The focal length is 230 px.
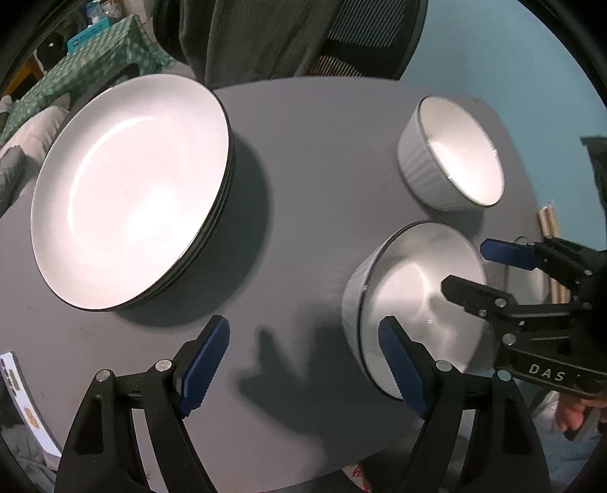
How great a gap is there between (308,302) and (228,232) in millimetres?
72

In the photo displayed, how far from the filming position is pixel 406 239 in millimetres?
138

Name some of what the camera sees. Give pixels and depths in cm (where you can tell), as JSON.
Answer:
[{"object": "round grey table", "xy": [311, 159], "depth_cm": 16.9}, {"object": "white card", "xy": [22, 398]}]

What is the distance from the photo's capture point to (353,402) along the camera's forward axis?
152 millimetres

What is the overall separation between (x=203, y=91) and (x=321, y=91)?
11.8cm

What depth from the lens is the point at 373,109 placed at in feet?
0.626

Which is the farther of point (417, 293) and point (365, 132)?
point (365, 132)

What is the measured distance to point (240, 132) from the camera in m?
0.160

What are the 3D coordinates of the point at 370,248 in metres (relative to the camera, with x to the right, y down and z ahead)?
(0.052, -0.005, 0.170)

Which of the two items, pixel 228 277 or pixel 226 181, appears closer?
pixel 226 181

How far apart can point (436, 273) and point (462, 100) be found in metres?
0.318

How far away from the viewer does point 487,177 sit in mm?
153

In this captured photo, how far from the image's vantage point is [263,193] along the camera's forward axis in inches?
6.23

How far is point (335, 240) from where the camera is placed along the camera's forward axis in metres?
0.165

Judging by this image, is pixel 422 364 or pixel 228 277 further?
pixel 228 277

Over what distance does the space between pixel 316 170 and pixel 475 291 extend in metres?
0.138

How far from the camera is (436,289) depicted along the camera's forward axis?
0.510 feet

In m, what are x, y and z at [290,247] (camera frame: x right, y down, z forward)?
(-0.008, -0.005, 0.158)
